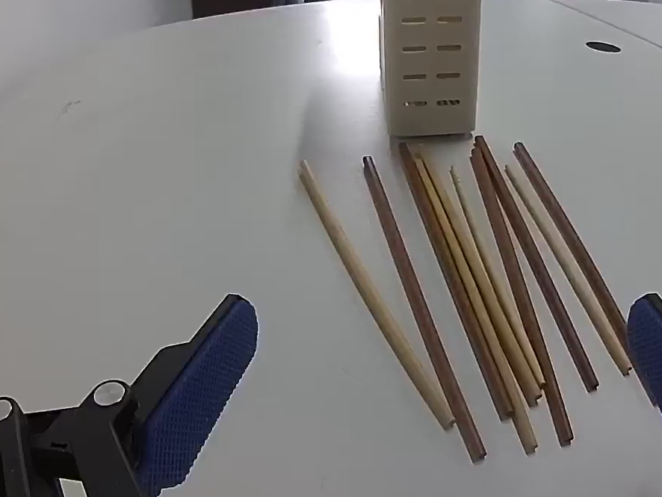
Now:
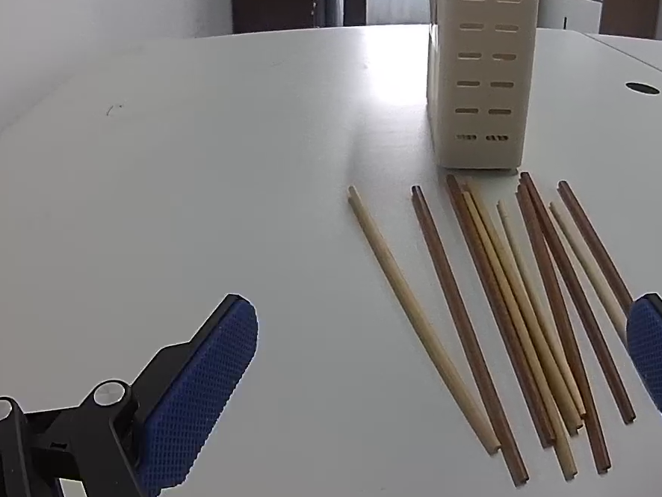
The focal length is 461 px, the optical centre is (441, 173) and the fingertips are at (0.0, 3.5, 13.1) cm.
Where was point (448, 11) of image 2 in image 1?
out of view
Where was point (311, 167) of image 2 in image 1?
[262, 148]
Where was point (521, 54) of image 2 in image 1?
[467, 16]
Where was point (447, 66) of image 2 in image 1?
[392, 33]
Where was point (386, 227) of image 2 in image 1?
[337, 200]
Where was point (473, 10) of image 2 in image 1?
out of view
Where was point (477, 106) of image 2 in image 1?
[424, 71]
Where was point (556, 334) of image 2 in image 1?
[511, 299]
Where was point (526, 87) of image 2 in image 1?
[474, 49]
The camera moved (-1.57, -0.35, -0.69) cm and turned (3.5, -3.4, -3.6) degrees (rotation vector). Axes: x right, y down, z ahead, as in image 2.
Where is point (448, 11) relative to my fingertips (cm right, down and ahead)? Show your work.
In image 1: out of view, so can't triangulate
Depth by eye ≈ 32.4 cm
Right of the camera ≈ 0.5 cm
Down from the camera ≈ -11.9 cm
Offset = (right, down, depth) − fingertips = (0.5, -11.9, 32.4) − (0.0, 3.5, 13.1) = (0.5, -15.4, 19.3) cm
Would the fingertips close on that exact spot? no
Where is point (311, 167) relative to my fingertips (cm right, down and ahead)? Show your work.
In image 1: (262, 148)
Lens distortion: too large to triangulate
Depth by eye ≈ 36.2 cm
Right of the camera ≈ -10.5 cm
Down from the camera ≈ -0.4 cm
Offset = (right, down, depth) − fingertips = (-10.5, -0.4, 36.2) − (0.0, 3.5, 13.1) = (-10.5, -3.9, 23.1) cm
Would the fingertips close on that exact spot? no
